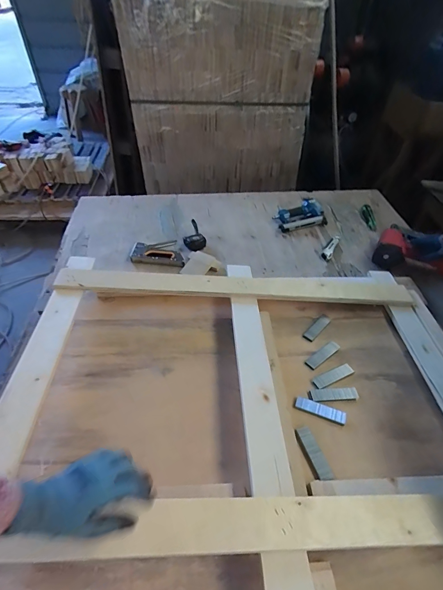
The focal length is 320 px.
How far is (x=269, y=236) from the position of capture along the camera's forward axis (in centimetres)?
118.7

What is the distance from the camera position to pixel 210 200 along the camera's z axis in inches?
54.80

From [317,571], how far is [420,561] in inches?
7.02

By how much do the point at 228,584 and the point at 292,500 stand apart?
6.23 inches

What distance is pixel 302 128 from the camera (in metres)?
1.983

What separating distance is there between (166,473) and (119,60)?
2.037 m

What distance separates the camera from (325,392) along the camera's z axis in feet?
2.328

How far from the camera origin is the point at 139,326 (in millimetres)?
840

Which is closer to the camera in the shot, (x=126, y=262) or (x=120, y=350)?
(x=120, y=350)

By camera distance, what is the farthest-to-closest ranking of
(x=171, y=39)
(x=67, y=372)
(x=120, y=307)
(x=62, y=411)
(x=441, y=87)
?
(x=441, y=87) → (x=171, y=39) → (x=120, y=307) → (x=67, y=372) → (x=62, y=411)

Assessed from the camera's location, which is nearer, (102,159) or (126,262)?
(126,262)

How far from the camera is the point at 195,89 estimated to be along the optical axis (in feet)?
5.888

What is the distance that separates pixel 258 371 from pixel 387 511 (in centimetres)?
32.9

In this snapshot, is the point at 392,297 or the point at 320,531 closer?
the point at 320,531

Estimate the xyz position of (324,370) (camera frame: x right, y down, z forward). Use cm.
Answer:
(24.6, 18.5, 75.5)

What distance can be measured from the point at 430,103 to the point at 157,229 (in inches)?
67.63

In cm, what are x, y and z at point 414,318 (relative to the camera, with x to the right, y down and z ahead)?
(51.7, 7.1, 86.2)

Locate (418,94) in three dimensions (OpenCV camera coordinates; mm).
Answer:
(1110, -1103, 1946)

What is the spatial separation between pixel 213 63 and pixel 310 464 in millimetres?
1863

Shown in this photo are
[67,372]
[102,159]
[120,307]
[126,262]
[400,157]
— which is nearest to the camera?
[67,372]

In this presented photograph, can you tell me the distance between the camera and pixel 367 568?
47.5cm

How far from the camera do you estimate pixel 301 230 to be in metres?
1.222

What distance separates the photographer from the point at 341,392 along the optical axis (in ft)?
2.322
